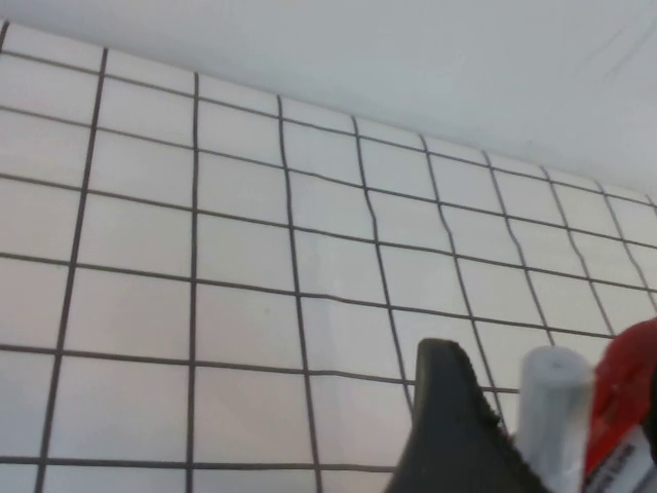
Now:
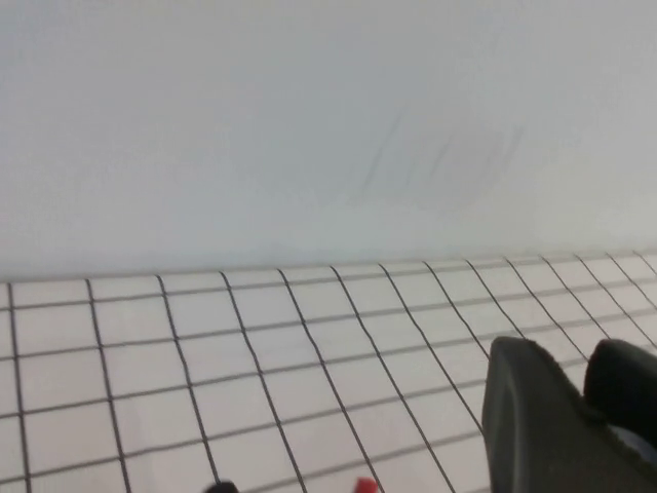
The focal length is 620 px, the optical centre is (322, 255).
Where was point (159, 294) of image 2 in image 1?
[351, 134]
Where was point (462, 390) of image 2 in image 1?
out of view
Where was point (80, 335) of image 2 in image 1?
[266, 150]
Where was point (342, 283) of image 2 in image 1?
[552, 187]
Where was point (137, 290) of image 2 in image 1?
[329, 122]
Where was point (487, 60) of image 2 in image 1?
out of view
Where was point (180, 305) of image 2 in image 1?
[373, 154]
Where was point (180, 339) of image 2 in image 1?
[370, 190]
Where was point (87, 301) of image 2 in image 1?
[276, 117]
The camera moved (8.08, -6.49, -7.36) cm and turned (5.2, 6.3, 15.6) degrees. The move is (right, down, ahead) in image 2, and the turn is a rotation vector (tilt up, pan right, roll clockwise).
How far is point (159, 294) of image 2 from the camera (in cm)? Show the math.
Match in image 1: (351, 134)
Lens distortion: small
Corrected for the turn = (351, 134) rotated by (-5.2, -6.3, -15.6) degrees = (258, 197)
Parallax in x = 258 - 159 = 99 px
Pixels from centre = 258 - 322 = -64 px
Depth = (focal length · move right - pixels from centre · move ahead) / parallax = (620 · 8.08 - (-64) · (-7.36)) / 99 = (5009.6 - 471.04) / 99 = 4538.56 / 99 = 45.8 cm
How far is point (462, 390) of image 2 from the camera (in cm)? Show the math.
Match in image 1: out of view, so can't triangulate
Depth ≈ 47.0 cm
